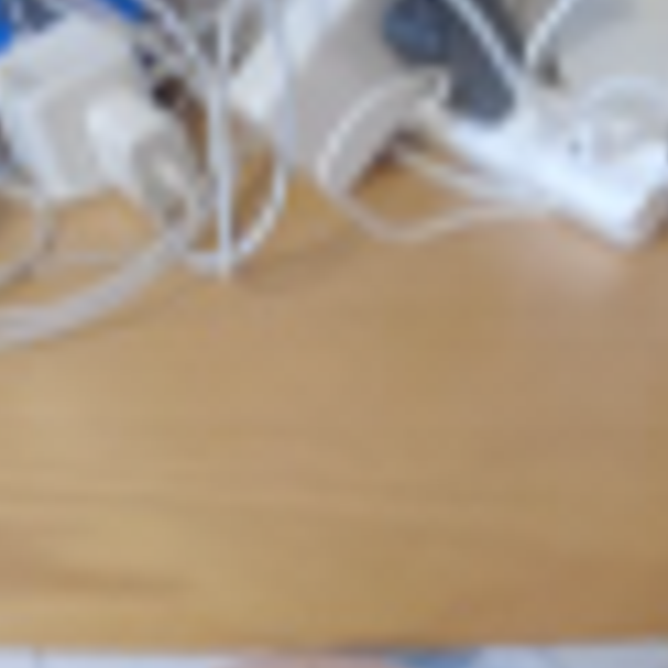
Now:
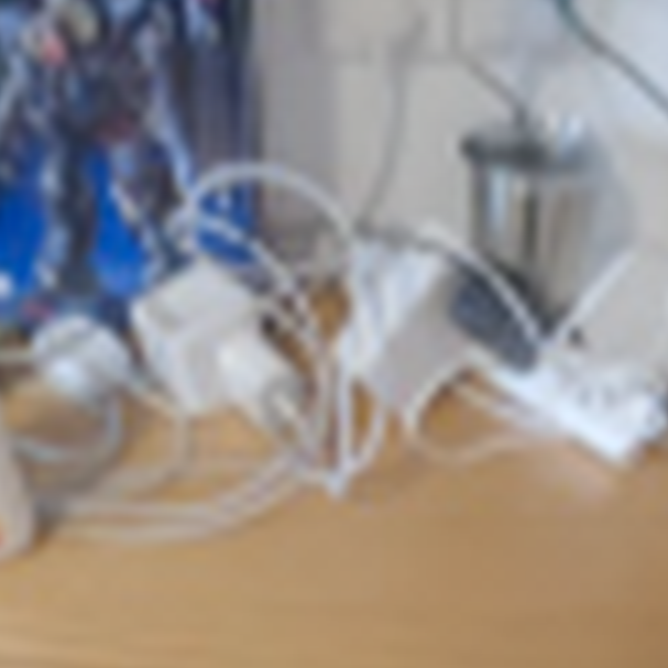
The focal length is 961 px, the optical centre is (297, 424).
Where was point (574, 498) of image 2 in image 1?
[567, 286]
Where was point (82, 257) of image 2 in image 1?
out of view
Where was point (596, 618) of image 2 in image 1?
[605, 438]
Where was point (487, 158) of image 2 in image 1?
out of view
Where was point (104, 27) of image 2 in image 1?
out of view
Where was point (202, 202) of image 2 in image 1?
out of view
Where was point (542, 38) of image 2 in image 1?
out of view
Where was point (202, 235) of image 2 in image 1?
out of view
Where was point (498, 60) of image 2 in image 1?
out of view
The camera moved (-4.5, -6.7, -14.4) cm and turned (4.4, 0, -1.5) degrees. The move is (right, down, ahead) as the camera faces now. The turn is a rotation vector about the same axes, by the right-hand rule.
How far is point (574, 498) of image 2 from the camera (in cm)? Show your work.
Match in image 1: (567, 286)
Lens distortion: too large to triangulate
Depth ≈ 52.6 cm
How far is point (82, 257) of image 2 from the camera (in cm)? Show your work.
Match in image 1: out of view, so can't triangulate
Depth ≈ 60.3 cm
